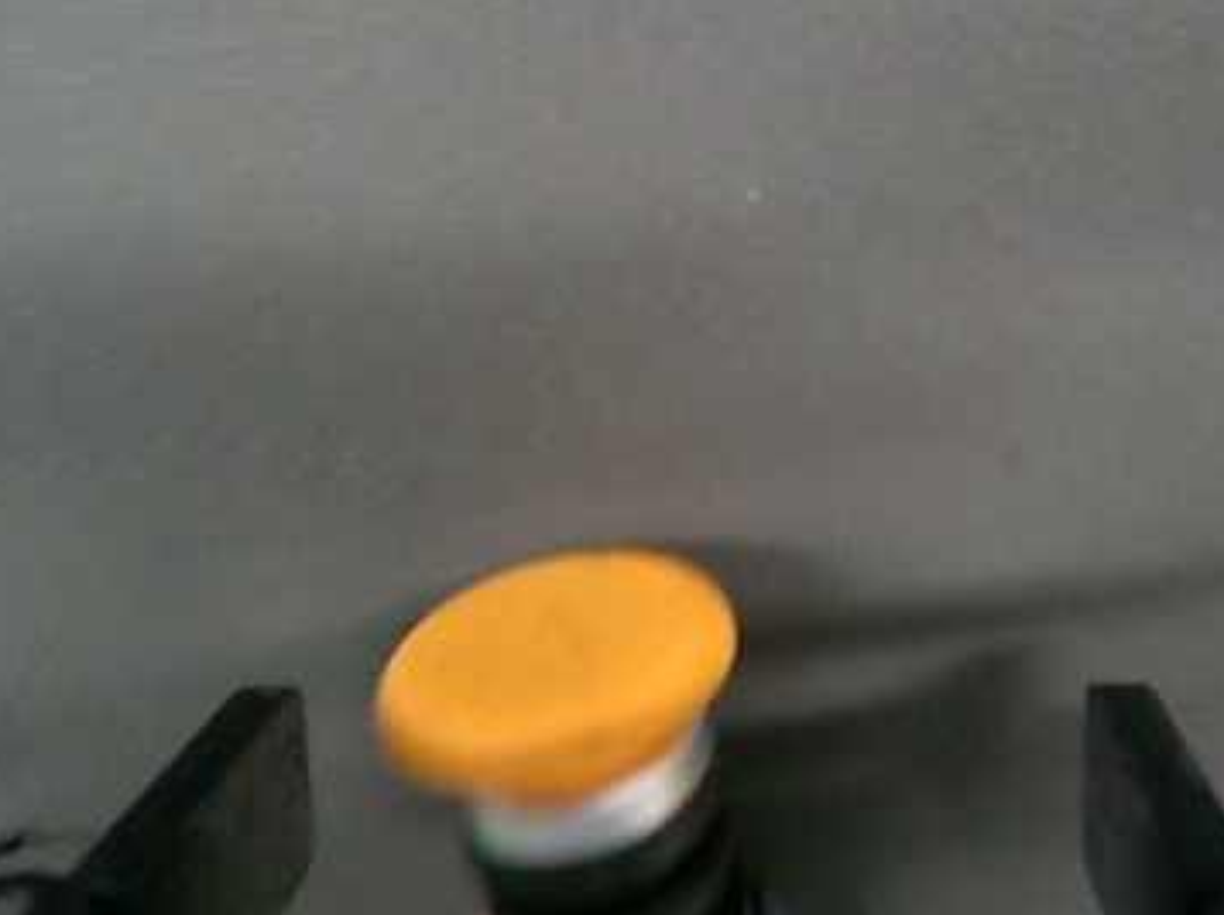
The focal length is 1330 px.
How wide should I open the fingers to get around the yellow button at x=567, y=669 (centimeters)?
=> 4.0 cm
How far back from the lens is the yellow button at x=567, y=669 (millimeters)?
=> 145 mm
